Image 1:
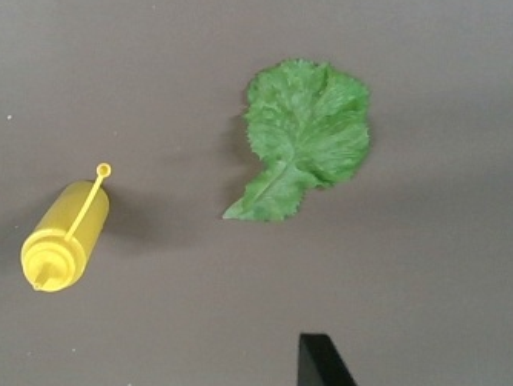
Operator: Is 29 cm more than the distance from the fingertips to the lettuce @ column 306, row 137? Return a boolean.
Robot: False
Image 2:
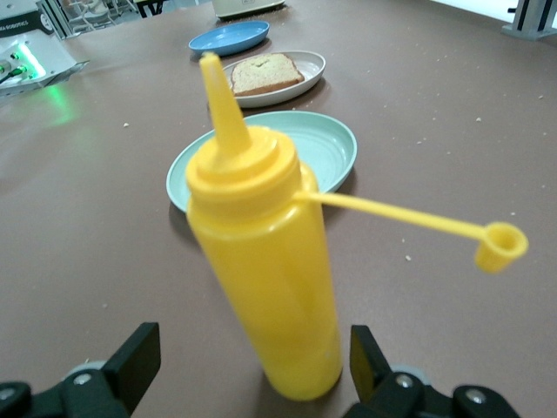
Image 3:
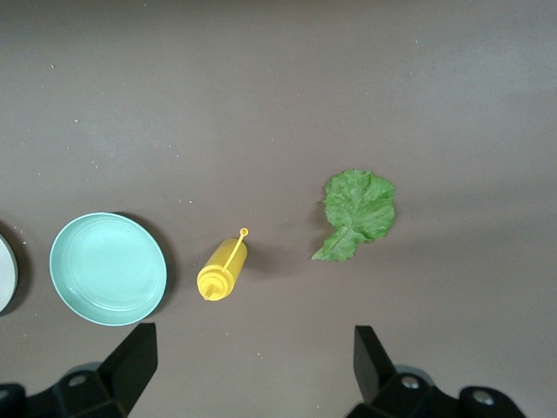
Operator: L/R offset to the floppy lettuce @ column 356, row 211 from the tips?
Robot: Right by 13.6 cm
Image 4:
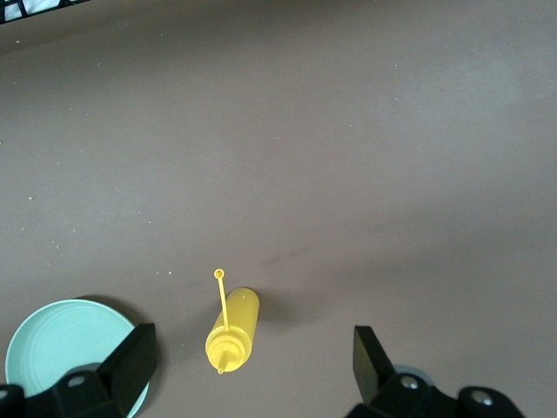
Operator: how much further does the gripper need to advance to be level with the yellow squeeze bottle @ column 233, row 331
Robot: Roughly 17.1 cm
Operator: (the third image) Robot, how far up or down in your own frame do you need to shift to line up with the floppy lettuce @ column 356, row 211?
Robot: Up by 1.3 cm
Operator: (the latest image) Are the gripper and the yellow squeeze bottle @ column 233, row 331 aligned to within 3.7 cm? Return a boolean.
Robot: False
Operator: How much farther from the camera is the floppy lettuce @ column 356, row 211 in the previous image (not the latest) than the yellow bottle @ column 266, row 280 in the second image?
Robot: 42.5 cm
